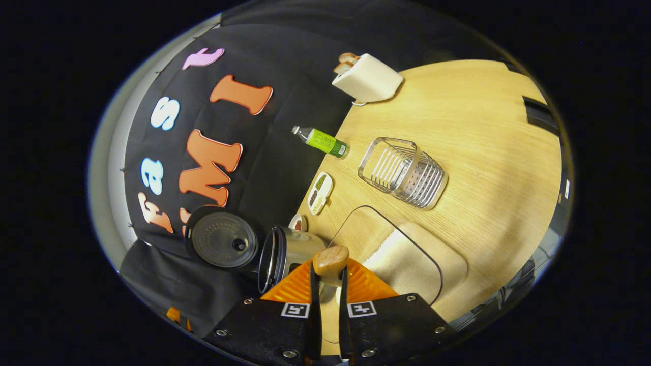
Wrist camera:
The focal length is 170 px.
The picture puts pixel column 212, row 261 at a depth of 33.2 cm.
Comparing how far pixel column 238, row 145 and pixel column 383, row 72 are from the camera, the farther is pixel column 238, row 145.
In this image, the depth of pixel column 225, row 218 is roughly 38.0 cm.
Pixel column 421, row 198 appears at a camera distance of 19.6 cm.
From the viewpoint of this photo, pixel column 256, row 161 is 69.2 cm away.
